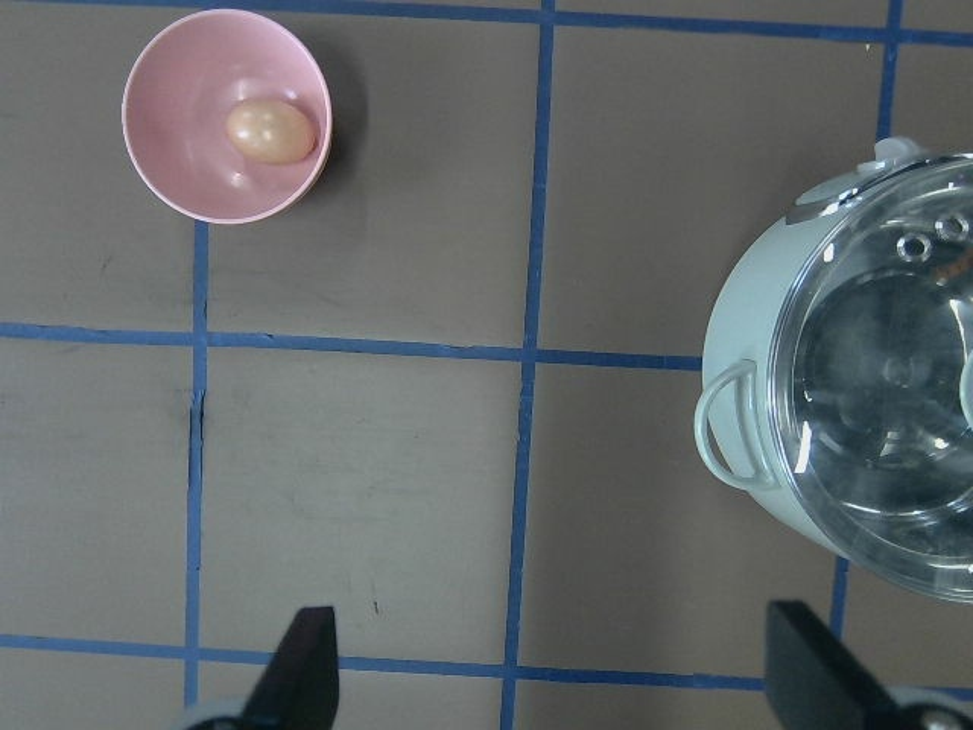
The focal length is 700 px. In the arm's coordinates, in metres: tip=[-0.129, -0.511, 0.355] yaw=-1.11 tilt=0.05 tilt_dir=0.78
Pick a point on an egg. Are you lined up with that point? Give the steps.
Egg: at (272, 131)
Going straight down, the gripper lands at: (516, 419)
Error right in the image: about -0.158 m
Error up in the image: about 0.198 m
Image right, in the arm's axes = (cos(yaw), sin(yaw)) = (cos(-1.11), sin(-1.11)) = (0.445, -0.896)
Image up, in the arm's axes = (-sin(yaw), cos(yaw)) = (0.896, 0.445)
Move = error right * image right + error up * image up = -0.158 * (0.445, -0.896) + 0.198 * (0.896, 0.445) = (0.107, 0.230) m
Target = tip + move = (-0.129, -0.511) + (0.107, 0.230) = (-0.022, -0.281) m
Distance to move = sqrt(0.107^2 + 0.230^2) = 0.254 m
Lined up (within 0.02 m)? 0.254 >= 0.02, so no
